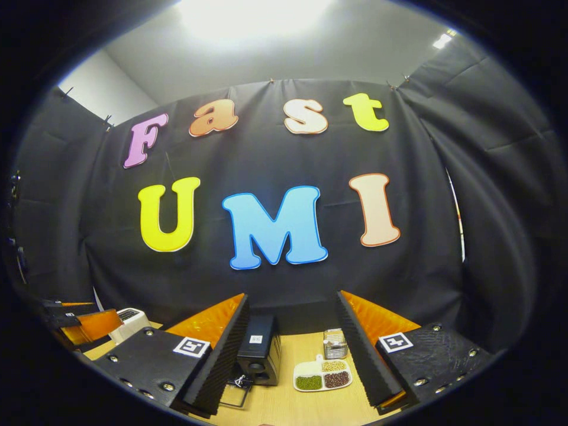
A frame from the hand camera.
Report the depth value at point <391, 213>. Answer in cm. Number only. 61.6
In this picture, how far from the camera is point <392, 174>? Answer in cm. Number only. 63.1
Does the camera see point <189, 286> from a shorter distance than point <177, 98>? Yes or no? Yes.
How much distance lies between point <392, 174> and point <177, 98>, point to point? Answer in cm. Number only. 130.8
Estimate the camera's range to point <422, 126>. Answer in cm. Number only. 61.1
